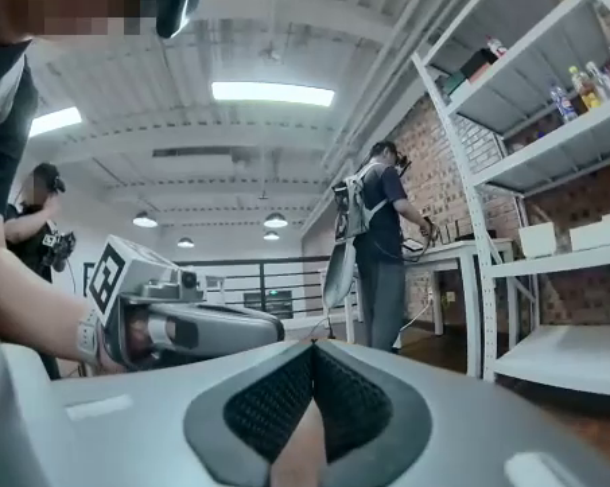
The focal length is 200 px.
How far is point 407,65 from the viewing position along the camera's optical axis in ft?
4.915

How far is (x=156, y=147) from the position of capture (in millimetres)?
2536

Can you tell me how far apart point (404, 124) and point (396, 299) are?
2.000 m

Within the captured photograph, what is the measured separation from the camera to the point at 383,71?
1.756m

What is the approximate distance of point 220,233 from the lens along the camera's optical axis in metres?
4.997

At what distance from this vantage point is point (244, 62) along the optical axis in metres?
1.825

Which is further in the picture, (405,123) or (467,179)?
(405,123)

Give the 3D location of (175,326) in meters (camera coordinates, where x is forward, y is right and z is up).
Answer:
(0.134, -0.098, -0.062)

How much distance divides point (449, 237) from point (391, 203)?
75.8cm

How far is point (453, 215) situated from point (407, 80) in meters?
1.679

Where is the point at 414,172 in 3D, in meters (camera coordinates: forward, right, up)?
(1.928, 1.156, 0.761)

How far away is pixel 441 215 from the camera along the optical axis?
1612 millimetres

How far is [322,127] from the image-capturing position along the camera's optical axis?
2.992 meters

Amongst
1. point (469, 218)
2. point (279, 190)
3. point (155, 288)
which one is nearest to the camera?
point (155, 288)

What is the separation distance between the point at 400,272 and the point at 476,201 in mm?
582

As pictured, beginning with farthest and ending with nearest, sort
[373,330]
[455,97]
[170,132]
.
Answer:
[170,132] > [373,330] > [455,97]

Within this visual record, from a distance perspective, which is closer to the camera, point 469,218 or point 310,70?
point 469,218

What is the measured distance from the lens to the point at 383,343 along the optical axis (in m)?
1.100

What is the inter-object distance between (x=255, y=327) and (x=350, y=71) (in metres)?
2.893

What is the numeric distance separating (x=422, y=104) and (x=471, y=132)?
0.741 metres

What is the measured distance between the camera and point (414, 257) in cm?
120.8

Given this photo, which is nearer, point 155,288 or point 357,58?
point 155,288

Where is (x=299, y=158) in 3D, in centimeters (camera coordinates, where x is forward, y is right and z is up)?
(368.0, -11.4, 161.9)
